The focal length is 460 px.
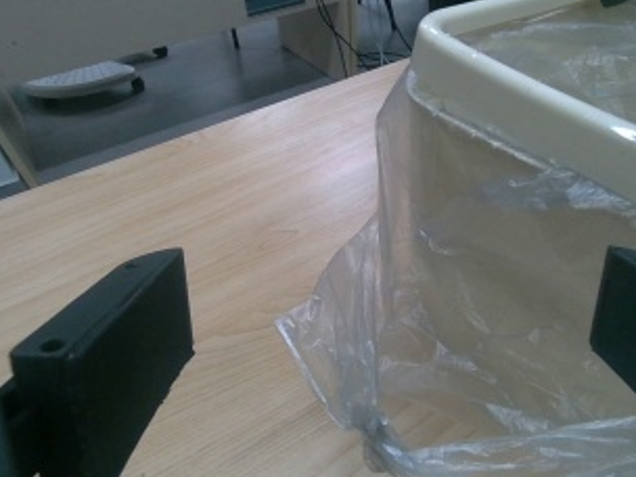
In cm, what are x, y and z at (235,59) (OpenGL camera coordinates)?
(-36.5, 79.8, -204.4)

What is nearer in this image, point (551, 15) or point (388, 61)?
point (551, 15)

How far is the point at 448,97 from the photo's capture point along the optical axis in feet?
0.575

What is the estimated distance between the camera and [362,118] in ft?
1.481

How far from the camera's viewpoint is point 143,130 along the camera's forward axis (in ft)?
5.418

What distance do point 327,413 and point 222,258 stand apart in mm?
138

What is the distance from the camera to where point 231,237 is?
1.116 feet

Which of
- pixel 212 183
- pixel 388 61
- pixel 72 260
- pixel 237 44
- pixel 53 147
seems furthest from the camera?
pixel 237 44

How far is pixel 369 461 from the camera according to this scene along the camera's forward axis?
0.215m

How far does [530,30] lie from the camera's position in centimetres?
21.2

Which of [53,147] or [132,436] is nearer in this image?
[132,436]

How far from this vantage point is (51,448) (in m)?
0.063

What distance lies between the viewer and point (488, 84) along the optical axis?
15.9 centimetres

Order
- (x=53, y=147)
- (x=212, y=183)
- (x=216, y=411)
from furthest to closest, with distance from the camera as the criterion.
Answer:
(x=53, y=147)
(x=212, y=183)
(x=216, y=411)

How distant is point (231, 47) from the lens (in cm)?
214.4

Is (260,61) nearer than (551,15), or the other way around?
(551,15)

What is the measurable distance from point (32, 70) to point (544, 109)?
145.0 cm

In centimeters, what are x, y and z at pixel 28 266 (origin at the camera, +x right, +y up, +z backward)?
(-20.7, -2.0, -33.5)

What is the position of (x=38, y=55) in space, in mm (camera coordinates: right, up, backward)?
(-740, 487, -1241)

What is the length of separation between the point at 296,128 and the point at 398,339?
0.266m

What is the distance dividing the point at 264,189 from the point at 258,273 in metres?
0.093

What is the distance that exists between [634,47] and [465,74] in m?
0.117

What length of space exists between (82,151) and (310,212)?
58.35 inches
